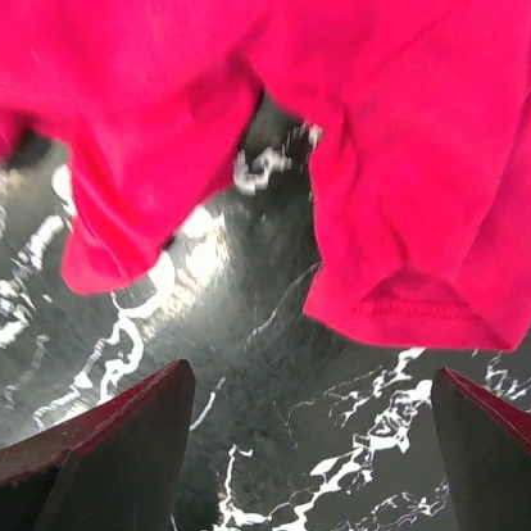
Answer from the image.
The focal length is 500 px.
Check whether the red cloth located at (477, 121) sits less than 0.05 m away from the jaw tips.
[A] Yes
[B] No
[B] No

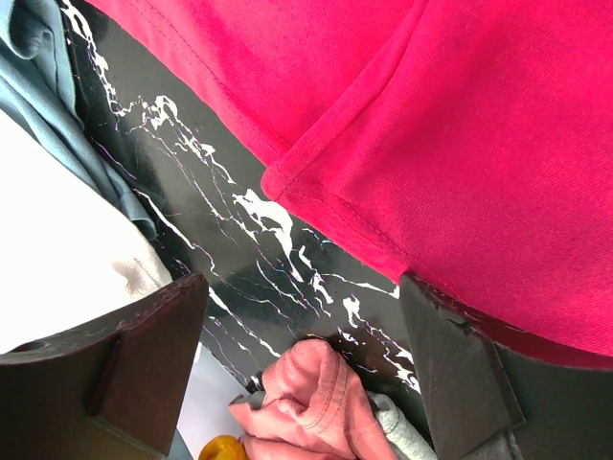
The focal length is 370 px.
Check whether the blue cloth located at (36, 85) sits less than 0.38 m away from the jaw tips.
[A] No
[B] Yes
[B] Yes

